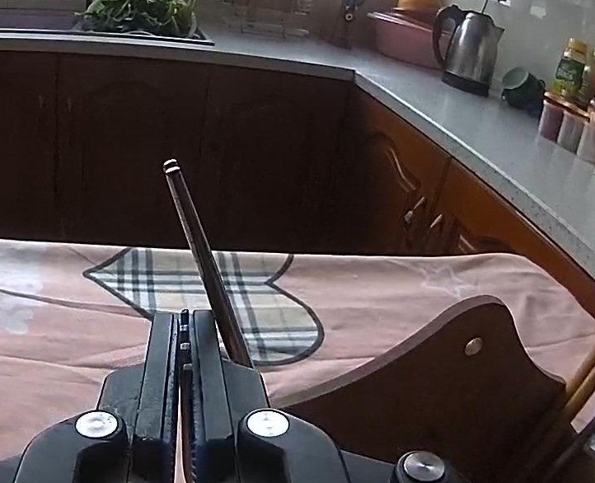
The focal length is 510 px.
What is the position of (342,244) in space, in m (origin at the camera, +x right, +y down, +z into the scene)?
(0.109, 0.008, 1.227)

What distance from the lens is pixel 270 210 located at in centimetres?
132.8

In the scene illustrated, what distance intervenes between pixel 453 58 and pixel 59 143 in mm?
1070

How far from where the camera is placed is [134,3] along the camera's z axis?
1.196 metres

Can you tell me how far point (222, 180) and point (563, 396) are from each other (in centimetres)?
113.4

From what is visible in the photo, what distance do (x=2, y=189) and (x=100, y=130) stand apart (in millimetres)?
295

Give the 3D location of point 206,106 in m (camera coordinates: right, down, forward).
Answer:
(-0.208, -0.314, 1.146)

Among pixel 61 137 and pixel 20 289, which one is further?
pixel 61 137

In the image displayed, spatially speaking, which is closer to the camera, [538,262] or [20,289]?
[20,289]

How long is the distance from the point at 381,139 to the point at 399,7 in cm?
76.2

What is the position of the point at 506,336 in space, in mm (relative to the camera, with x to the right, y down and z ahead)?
(70, 32, 157)

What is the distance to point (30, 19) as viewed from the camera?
120.7 centimetres

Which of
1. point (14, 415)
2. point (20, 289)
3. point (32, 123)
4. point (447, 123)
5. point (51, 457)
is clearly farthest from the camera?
point (32, 123)

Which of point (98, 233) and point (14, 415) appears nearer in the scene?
point (14, 415)

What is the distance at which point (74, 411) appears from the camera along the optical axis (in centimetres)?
27.5

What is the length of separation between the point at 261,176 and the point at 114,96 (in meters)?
0.415

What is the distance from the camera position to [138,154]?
3.802 feet

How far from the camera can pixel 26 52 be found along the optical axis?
95.2 cm

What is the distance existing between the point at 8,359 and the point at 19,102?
927 mm

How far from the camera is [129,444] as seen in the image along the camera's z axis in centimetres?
7.5

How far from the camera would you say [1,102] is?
3.242ft

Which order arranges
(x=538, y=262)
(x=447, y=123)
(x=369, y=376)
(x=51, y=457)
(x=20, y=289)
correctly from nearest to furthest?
(x=51, y=457) → (x=369, y=376) → (x=20, y=289) → (x=538, y=262) → (x=447, y=123)

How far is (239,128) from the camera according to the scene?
119.5cm
